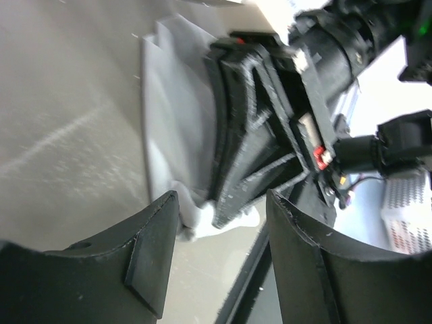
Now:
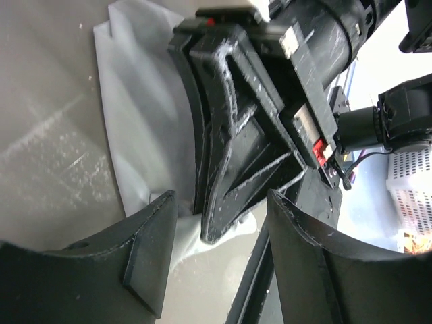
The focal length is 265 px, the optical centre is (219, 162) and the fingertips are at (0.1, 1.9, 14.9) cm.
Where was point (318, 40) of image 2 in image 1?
[325, 64]
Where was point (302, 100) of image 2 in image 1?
[308, 110]
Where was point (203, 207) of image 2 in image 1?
[216, 194]
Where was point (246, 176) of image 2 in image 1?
[255, 170]
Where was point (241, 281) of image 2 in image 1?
[237, 275]
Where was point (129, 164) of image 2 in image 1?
[160, 152]
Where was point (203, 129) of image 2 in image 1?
[224, 126]
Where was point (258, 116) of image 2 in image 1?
[271, 120]
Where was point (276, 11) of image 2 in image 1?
[294, 38]
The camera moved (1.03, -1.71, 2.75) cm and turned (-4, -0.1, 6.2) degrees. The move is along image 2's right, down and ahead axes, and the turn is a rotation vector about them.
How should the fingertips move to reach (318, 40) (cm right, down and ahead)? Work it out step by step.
In image 1: (325, 64)
Lens distortion: small
Corrected for the turn = (325, 64) rotated by (4, 0.1, -6.2) degrees = (316, 31)
Disparity in y = 31 - 40 = -9 px, too small to triangulate
Estimated depth ≈ 13.2 cm
Right of the camera = (x - centre x) * depth / focal length = (318 - 219) * 13.2 / 265 = 4.9 cm
Down from the camera = (y - centre y) * depth / focal length = (40 - 162) * 13.2 / 265 = -6.1 cm
Offset = (right, down, depth) - fingertips = (4.9, -6.1, 13.2) - (0.1, 1.9, 14.9) = (4.8, -8.0, -1.7) cm
Would the fingertips close on that exact spot? no
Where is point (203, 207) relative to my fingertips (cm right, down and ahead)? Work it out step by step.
In image 1: (216, 194)
Lens distortion: small
Corrected for the turn = (216, 194) rotated by (4, 0.1, -6.2) degrees = (219, 176)
Disparity in y = 176 - 207 = -31 px
Pixels from centre = 176 - 162 = 14 px
Depth = (focal length * move down - pixels from centre * move ahead) / disparity = (265 * (-1.71) - 14 * 2.75) / (-31) = (-453.15 - 38.5) / (-31) = -491.65 / (-31) = 15.9 cm
Right of the camera = (x - centre x) * depth / focal length = (203 - 219) * 15.9 / 265 = -1.0 cm
Down from the camera = (y - centre y) * depth / focal length = (207 - 162) * 15.9 / 265 = 2.7 cm
Offset = (right, down, depth) - fingertips = (-1.0, 2.7, 15.9) - (0.1, 1.9, 14.9) = (-1.1, 0.8, 1.0) cm
Would the fingertips close on that exact spot? maybe
